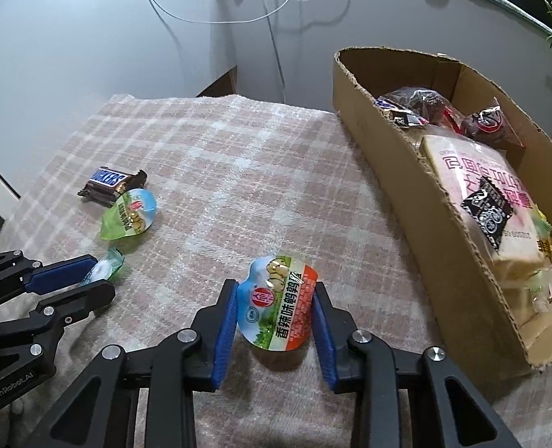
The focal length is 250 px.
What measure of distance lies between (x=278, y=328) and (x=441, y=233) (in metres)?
0.08

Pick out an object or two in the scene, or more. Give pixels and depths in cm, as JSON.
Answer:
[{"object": "cardboard box", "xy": [405, 186], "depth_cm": 11.9}, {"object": "red-and-blue quail egg pack", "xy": [278, 303], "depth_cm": 10.5}, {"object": "pink bread pack", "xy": [488, 202], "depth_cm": 8.5}]

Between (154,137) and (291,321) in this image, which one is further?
(154,137)

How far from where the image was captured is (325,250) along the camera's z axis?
14.4cm

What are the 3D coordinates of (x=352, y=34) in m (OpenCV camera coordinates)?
(0.169, -0.411, 0.422)

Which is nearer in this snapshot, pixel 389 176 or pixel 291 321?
pixel 291 321

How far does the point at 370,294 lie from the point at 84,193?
241mm

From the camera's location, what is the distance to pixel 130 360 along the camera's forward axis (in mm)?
66

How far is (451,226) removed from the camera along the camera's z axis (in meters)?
0.08

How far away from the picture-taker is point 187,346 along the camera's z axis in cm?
7.0

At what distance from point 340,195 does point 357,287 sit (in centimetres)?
6.3

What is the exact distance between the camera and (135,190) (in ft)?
0.54

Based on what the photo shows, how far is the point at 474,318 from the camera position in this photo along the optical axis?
73mm

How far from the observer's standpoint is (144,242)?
0.16 metres

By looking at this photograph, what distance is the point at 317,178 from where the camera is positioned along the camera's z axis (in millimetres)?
174

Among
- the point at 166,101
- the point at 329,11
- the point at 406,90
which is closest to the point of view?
the point at 406,90

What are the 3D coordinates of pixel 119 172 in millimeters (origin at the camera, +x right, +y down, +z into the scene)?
(-130, -43, 179)

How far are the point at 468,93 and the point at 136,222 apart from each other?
0.33 meters
